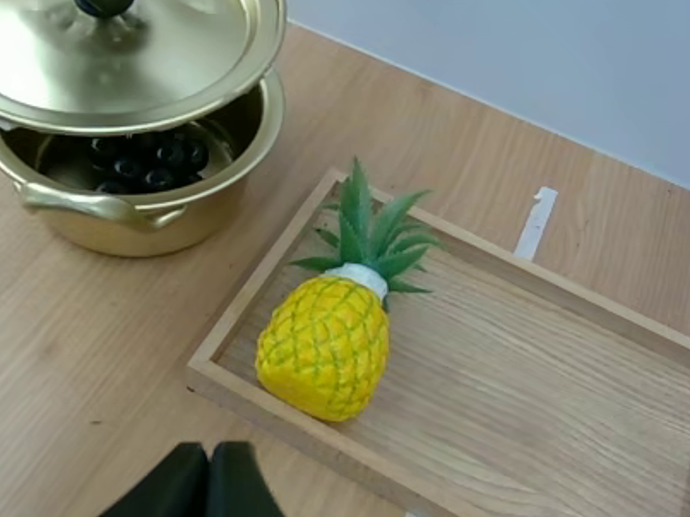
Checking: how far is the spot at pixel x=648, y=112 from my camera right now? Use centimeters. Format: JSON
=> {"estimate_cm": 46.5}
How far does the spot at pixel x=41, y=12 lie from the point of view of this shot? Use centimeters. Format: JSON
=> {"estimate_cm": 29.9}
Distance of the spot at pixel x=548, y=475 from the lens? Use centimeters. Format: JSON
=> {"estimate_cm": 33.4}
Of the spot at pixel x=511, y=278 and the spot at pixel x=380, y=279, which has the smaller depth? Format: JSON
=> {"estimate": "spot at pixel x=380, y=279"}
